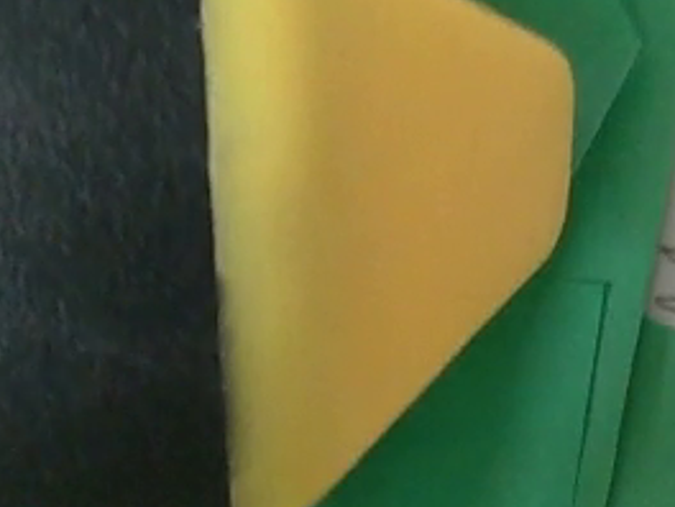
Input: Checking: how far is point 124,485 from point 653,282 (cm)?
Output: 6.4 cm
Input: For this image, determine the depth of point 658,390. (in cm)
Output: 9.9 cm
Input: Need the closer of point 328,44 and point 527,344 to the camera.
Output: Point 328,44
Input: camera to point 405,193 distance pls
(in cm)
Output: 6.2 cm
Input: Is the gap between the camera and point 124,485 smaller than 8 cm? Reply YES or NO.
Output: YES
Input: distance from camera to point 637,6 (cm)?
Output: 10.0 cm
Input: distance point 405,193 and point 658,390
(in cm)
Output: 5.0 cm
